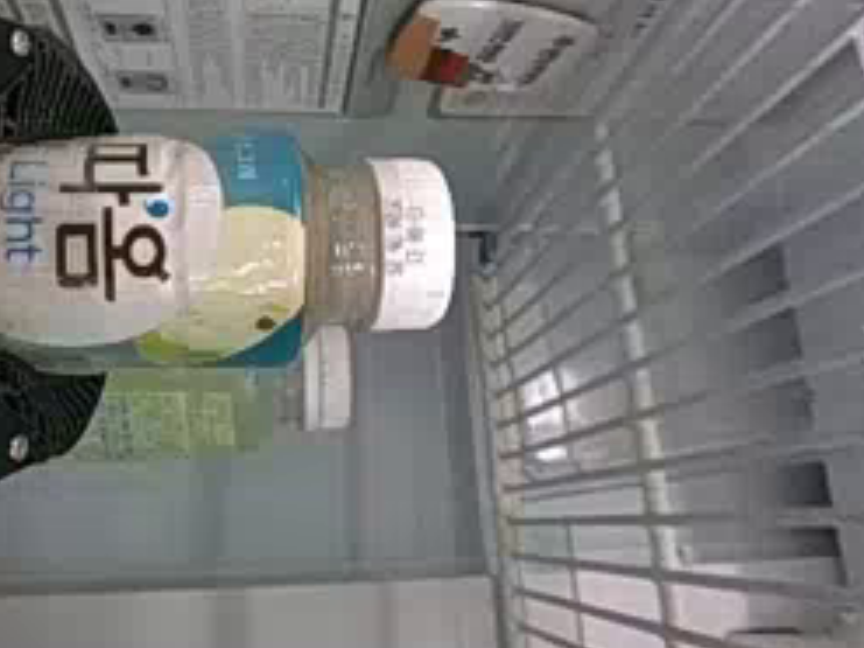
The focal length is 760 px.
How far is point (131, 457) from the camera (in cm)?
27.6
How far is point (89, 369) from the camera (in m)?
0.168
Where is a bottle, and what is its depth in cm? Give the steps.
Location: (92, 257)
Edge pixels: (84, 142), (89, 373)
Span in pixels = sqrt((89 - 84)^2 + (373 - 142)^2) = 231 px
Real span ≈ 4.9 cm
Distance from the camera = focal length * real span / span in pixels = 760 * 4.9 / 231 = 16.1 cm
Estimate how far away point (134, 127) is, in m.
0.326
